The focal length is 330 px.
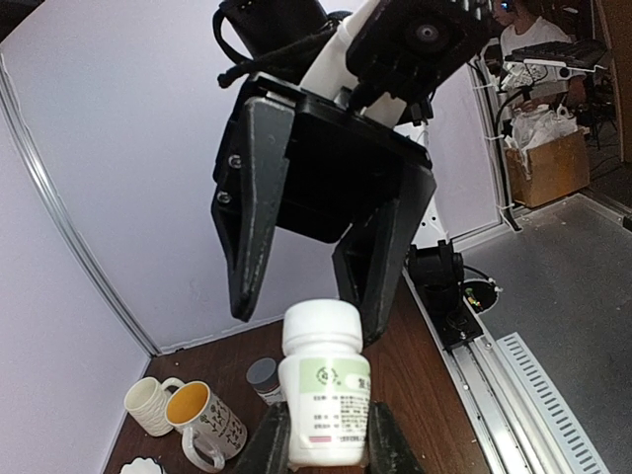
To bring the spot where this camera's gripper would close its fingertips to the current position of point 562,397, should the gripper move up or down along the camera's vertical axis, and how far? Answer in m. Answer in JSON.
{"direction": "down", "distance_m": 0.146}

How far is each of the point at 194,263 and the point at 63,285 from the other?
34.5cm

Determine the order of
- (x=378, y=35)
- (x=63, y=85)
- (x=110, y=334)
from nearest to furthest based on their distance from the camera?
1. (x=378, y=35)
2. (x=63, y=85)
3. (x=110, y=334)

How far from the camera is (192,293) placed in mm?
788

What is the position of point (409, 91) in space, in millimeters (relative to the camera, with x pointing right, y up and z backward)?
(35, 64, -123)

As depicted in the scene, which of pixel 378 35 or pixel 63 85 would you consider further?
pixel 63 85

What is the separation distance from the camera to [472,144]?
2.175 ft

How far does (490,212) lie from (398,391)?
0.50 m

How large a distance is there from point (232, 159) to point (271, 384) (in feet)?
1.28

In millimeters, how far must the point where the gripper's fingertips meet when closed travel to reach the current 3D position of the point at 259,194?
76

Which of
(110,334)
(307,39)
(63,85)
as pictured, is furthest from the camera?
(110,334)

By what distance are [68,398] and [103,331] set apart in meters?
0.22

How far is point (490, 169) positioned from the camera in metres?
0.69

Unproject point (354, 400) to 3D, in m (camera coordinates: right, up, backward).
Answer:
(0.008, -0.041, -0.082)

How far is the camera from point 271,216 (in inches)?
4.27

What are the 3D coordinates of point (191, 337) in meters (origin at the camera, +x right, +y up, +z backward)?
(-0.371, -0.249, -0.847)

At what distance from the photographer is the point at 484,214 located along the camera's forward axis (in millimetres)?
735

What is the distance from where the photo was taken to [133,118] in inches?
23.58

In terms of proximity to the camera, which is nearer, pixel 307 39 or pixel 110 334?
pixel 307 39

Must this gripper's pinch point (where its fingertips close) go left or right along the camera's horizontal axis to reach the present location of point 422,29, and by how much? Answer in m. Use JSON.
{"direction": "right", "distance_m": 0.031}

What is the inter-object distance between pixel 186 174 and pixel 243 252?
2.103 ft

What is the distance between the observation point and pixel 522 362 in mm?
410

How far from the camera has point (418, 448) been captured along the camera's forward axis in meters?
0.37

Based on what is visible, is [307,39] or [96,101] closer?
[307,39]

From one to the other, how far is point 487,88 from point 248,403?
77.9 centimetres

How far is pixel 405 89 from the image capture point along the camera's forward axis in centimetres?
12.2

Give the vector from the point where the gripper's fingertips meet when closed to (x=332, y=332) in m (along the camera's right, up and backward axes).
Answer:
(0.001, 0.028, -0.001)
